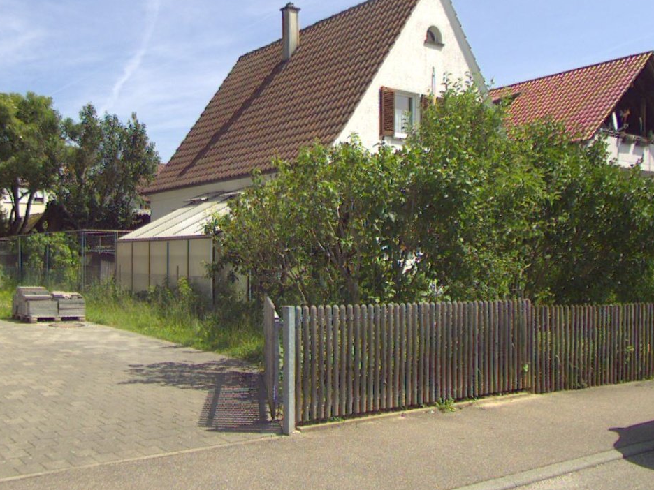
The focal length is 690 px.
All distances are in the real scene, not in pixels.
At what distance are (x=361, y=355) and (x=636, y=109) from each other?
29.1 m

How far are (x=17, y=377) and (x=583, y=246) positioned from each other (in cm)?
828

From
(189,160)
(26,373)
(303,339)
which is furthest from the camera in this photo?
(189,160)

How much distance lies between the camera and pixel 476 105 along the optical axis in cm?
1056

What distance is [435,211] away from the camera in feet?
30.7

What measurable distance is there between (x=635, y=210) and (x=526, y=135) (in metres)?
1.88

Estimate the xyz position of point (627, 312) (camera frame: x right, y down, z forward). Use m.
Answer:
(3.96, 0.89, 10.21)

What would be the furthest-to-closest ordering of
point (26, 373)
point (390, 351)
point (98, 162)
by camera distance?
point (98, 162) > point (26, 373) > point (390, 351)

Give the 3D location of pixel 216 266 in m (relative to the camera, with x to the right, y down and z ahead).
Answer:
(-2.53, 0.47, 15.46)

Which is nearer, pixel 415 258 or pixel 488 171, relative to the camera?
pixel 415 258

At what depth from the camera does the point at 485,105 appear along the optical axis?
10851 millimetres

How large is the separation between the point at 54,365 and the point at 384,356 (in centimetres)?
417

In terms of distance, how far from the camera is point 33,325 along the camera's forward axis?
12156mm

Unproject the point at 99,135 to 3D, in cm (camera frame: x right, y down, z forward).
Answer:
(-830, -388, 2429)

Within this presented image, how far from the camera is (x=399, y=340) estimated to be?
7201 millimetres

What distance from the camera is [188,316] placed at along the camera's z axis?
13020 mm

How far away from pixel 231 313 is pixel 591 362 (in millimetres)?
5820

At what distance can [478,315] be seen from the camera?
8037 mm

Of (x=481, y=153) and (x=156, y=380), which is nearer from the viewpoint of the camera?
(x=156, y=380)

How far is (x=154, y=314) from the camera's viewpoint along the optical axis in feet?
46.6

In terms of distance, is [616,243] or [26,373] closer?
[26,373]

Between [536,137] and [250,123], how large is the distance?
451 inches

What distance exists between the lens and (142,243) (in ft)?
57.9
